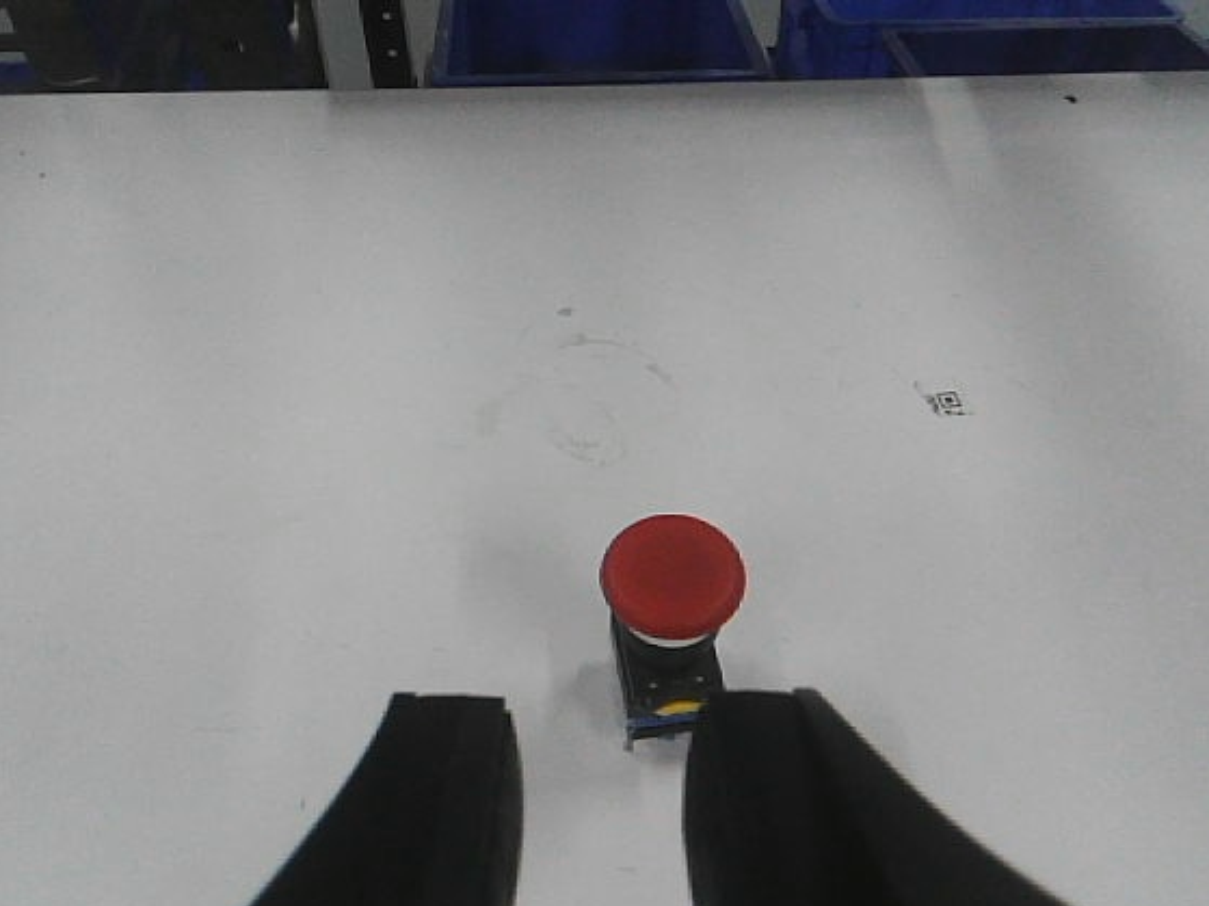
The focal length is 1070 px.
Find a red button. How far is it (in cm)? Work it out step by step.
Position in the image: (671, 571)
Edge pixels: (602, 577), (745, 577)
Span in the image = 745 - 602 = 143 px
Physical span ~ 3.8 cm
Distance from the camera = focal length * physical span / span in the image = 1070 * 3.8 / 143 = 28.4 cm
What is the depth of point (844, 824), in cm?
8.5
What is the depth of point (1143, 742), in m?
0.339
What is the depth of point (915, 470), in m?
0.404
